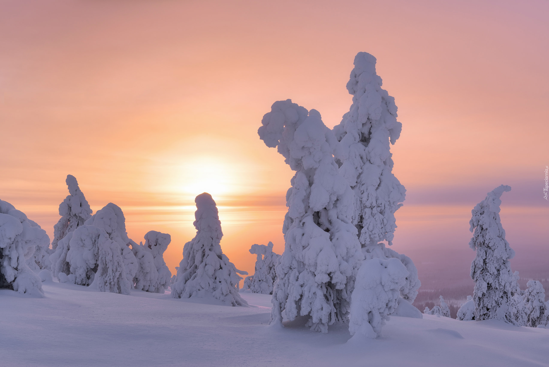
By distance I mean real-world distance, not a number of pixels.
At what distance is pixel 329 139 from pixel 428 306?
54.5m

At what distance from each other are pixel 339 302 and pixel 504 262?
16321mm

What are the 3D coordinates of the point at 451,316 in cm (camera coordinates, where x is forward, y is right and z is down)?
(5388, 2386, 1794)

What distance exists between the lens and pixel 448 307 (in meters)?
48.9

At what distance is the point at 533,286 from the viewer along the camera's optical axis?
35750 mm

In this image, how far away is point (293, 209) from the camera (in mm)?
14094

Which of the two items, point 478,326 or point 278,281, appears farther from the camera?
point 478,326

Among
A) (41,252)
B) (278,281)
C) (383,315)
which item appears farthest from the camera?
(41,252)

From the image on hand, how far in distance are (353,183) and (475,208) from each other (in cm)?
872

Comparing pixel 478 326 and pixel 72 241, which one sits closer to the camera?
pixel 478 326

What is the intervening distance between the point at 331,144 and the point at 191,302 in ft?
36.9

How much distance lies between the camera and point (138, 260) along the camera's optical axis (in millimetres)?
27812

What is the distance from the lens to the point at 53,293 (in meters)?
16.5

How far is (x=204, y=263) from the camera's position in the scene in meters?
22.2

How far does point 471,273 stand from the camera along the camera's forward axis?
1013 inches

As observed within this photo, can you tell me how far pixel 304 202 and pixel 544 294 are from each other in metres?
32.7

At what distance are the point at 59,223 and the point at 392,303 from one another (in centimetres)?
3432

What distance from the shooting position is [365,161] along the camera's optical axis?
908 inches

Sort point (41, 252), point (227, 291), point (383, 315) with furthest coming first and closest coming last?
point (227, 291), point (41, 252), point (383, 315)

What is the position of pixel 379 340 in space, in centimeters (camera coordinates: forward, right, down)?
(1097, 289, 432)

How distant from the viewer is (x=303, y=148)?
14.1 metres

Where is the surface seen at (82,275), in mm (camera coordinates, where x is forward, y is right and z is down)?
(24875, -11936, 5704)

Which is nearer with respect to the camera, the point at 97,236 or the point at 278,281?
the point at 278,281
